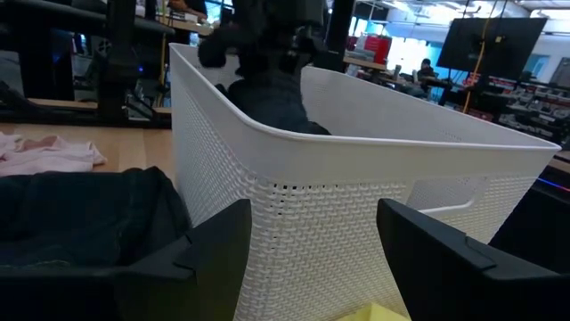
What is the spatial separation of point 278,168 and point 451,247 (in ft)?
0.25

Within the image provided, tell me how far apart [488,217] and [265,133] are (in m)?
0.23

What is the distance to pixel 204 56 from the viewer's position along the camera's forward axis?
319mm

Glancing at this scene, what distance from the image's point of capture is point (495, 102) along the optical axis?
6.539 ft

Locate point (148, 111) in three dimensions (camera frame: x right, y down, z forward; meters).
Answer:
(-0.345, -0.128, 0.714)

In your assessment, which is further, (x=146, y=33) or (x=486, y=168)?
(x=146, y=33)

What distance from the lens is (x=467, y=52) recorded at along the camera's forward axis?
201.7 cm

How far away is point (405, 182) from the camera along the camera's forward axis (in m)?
0.17

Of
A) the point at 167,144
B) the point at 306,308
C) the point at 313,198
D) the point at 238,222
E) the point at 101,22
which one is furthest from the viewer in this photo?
the point at 101,22

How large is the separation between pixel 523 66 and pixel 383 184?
87.17 inches

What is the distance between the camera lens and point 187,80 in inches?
10.02

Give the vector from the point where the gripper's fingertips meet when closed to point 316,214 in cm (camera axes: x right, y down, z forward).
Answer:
(0.5, 0.8, 4.2)

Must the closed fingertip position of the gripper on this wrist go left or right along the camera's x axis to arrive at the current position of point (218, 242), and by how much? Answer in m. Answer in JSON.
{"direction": "left", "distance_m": 0.028}

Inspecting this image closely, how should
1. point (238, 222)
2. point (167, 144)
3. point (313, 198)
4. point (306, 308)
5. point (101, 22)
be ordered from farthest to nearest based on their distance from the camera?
point (101, 22), point (167, 144), point (306, 308), point (313, 198), point (238, 222)

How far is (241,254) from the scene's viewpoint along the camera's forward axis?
3.57 inches

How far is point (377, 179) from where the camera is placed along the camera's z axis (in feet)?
0.51

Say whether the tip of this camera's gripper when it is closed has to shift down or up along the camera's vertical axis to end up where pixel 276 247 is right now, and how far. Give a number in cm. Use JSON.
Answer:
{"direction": "down", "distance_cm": 2.6}

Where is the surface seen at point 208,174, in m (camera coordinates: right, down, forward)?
(-0.059, 0.009, 0.218)

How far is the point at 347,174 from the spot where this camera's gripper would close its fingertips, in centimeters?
4.3

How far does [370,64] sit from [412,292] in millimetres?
2510

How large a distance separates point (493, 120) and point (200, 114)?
242.6 centimetres

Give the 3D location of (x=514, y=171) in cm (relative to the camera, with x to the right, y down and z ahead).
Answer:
(18.1, 0.7, 22.9)

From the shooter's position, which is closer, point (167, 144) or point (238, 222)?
point (238, 222)

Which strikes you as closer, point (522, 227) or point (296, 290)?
point (296, 290)

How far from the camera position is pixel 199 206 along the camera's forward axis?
0.824ft

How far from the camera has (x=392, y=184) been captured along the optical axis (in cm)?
16.3

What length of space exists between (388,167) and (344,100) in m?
0.38
